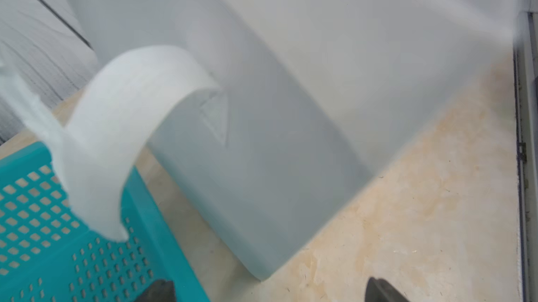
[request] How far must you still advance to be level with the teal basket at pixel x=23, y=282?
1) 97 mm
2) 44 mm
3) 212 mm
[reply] 1)
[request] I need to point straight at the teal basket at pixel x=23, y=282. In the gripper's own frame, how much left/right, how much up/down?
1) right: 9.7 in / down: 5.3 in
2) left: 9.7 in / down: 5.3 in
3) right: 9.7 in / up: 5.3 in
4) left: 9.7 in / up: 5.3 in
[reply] 2)
